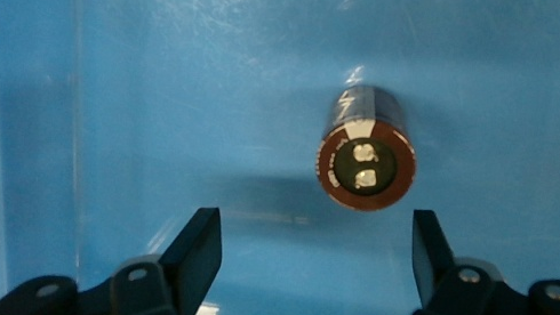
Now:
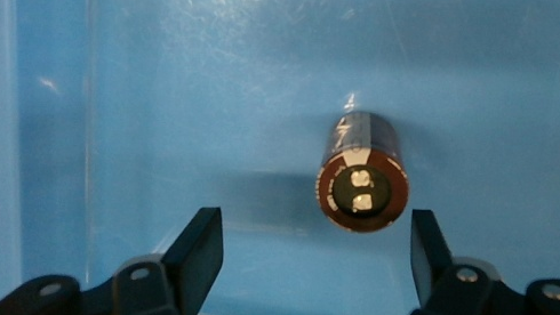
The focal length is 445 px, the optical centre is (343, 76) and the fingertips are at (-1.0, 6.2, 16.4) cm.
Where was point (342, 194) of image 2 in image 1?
[344, 170]
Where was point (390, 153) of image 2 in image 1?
[396, 126]
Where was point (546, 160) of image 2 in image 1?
[556, 138]
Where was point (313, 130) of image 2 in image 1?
[313, 105]
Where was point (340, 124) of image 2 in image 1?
[342, 98]
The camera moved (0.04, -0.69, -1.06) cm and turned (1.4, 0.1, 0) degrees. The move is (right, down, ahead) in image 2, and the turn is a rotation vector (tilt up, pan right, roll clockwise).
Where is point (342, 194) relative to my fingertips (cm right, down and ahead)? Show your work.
In image 1: (344, 170)
Lens distortion: small
Corrected for the turn = (344, 170) rotated by (-1.4, -0.1, 0) degrees = (343, 181)
Parallax in y = 181 − 194 = -13 px
Pixels from centre = 181 − 76 = 105 px
Depth = (focal length × move down − pixels from centre × move ahead) / parallax = (445 × (-0.69) − 105 × (-1.06)) / (-13) = (-307.05 − (-111.3)) / (-13) = -195.75 / (-13) = 15.1 cm
Right of the camera = (x − centre x) × depth / focal length = (342 − 343) × 15.1 / 445 = 0.0 cm
Down from the camera = (y − centre y) × depth / focal length = (194 − 76) × 15.1 / 445 = 4.0 cm
From the fingertips = (right, down, depth) − fingertips = (0.0, 4.0, 15.1) − (-1.0, 6.2, 16.4) = (1.0, -2.2, -1.3) cm
Is that point where the fingertips would close? no
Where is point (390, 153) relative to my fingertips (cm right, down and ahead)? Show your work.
In image 1: (396, 126)
Lens distortion: small
Corrected for the turn = (396, 126) rotated by (-1.4, -0.1, 0) degrees = (395, 137)
Parallax in y = 137 − 153 = -16 px
Pixels from centre = 137 − 76 = 61 px
Depth = (focal length × move down − pixels from centre × move ahead) / parallax = (445 × (-0.69) − 61 × (-1.06)) / (-16) = (-307.05 − (-64.66)) / (-16) = -242.39 / (-16) = 15.1 cm
Right of the camera = (x − centre x) × depth / focal length = (390 − 343) × 15.1 / 445 = 1.6 cm
Down from the camera = (y − centre y) × depth / focal length = (153 − 76) × 15.1 / 445 = 2.6 cm
From the fingertips = (right, down, depth) − fingertips = (1.6, 2.6, 15.1) − (-1.0, 6.2, 16.4) = (2.6, -3.6, -1.3) cm
Is that point where the fingertips would close? no
